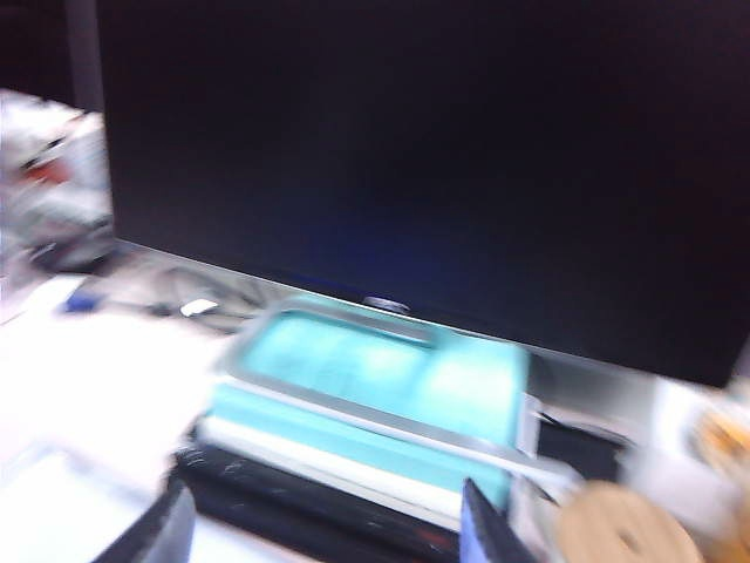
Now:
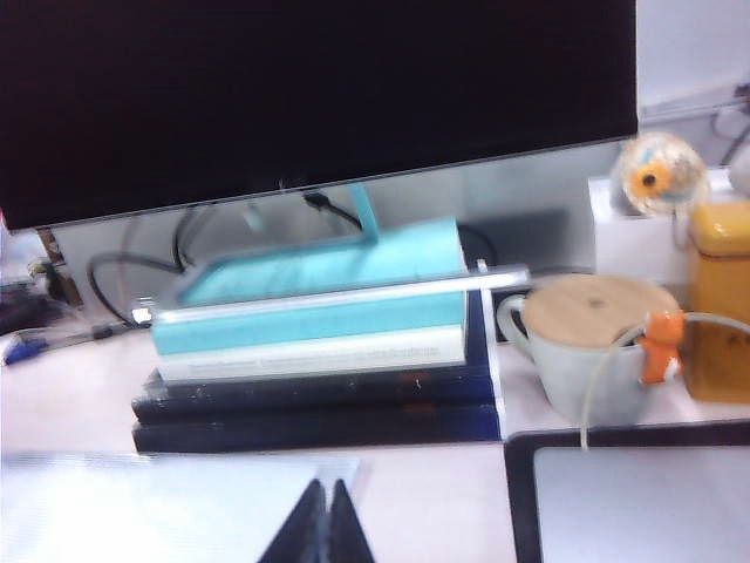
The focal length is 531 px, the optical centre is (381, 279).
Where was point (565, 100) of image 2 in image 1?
[680, 340]
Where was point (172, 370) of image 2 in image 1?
[220, 432]
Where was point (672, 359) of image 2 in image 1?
out of view
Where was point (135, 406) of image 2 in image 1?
[176, 452]
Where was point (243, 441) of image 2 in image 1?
[261, 526]
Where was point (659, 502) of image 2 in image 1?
out of view
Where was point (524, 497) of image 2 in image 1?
out of view
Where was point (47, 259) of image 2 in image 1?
hidden
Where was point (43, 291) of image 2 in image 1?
hidden
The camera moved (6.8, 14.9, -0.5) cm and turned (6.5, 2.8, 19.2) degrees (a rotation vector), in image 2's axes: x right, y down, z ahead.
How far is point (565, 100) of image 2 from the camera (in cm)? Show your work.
In image 1: (680, 340)
Lens distortion: small
With the camera's turn undone = (680, 340) rotated by (-6.5, -2.8, -19.2) degrees = (663, 302)
Parallax in y = 302 − 100 = 202 px
Pixels from centre = 302 − 279 = 23 px
Depth = (focal length × move down − pixels from centre × move ahead) / parallax = (531 × 14.9 − 23 × (-0.5)) / 202 = (7911.9 − (-11.5)) / 202 = 7923.4 / 202 = 39.2 cm
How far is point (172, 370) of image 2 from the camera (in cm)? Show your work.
In image 1: (220, 432)
Lens distortion: small
With the camera's turn undone = (220, 432) rotated by (-6.5, -2.8, -19.2) degrees = (257, 554)
Parallax in y = 554 − 370 = 184 px
Pixels from centre = 554 − 279 = 275 px
Depth = (focal length × move down − pixels from centre × move ahead) / parallax = (531 × 14.9 − 275 × (-0.5)) / 184 = (7911.9 − (-137.5)) / 184 = 8049.4 / 184 = 43.7 cm
